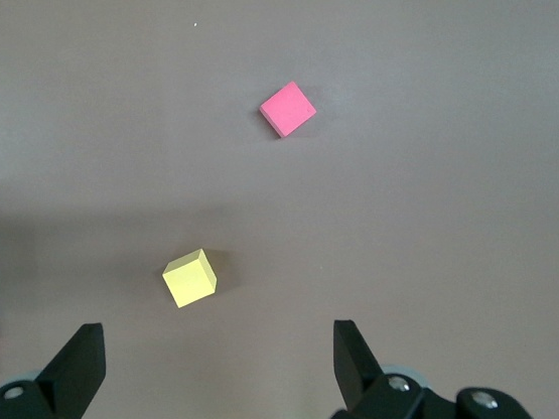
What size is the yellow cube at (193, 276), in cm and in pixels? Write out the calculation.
True size ≈ 7.1 cm
Opposite edges: (169, 288), (211, 268)
Size in the image = √((211 − 169)² + (288 − 268)²) = 47 px
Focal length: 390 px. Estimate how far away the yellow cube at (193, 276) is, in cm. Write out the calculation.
Depth = focal length × true size / size in the image = 390 × 7.1 / 47 = 58.9 cm
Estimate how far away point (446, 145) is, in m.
0.63
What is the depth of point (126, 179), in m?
0.64
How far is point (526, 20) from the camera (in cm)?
60.9
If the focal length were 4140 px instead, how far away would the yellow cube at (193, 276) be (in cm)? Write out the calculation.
Depth = focal length × true size / size in the image = 4140 × 7.1 / 47 = 625.4 cm
